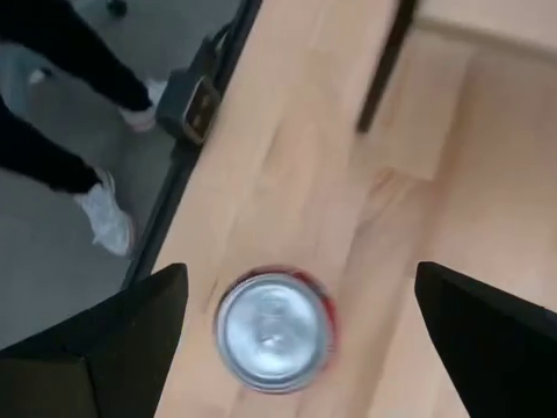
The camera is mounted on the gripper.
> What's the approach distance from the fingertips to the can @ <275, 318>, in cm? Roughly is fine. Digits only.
6
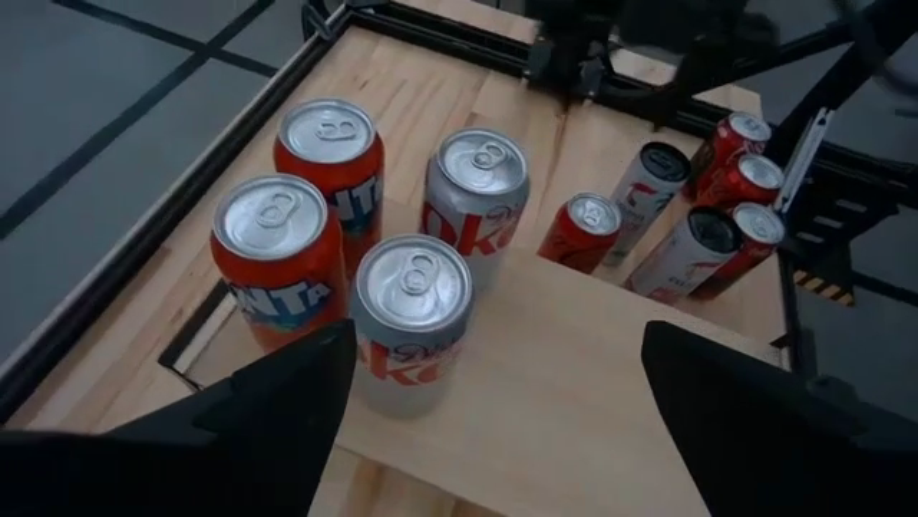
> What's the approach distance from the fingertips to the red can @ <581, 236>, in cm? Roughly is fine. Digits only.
34
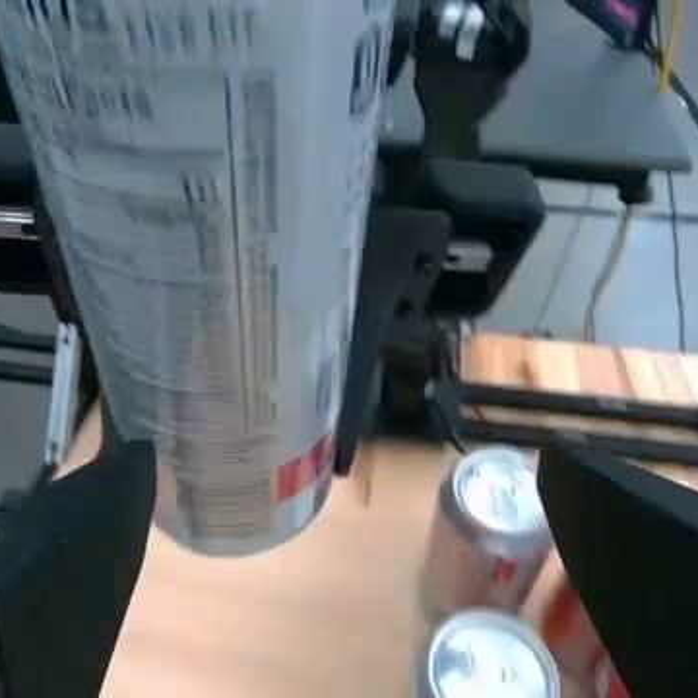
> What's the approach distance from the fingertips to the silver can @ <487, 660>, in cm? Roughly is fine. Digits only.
11
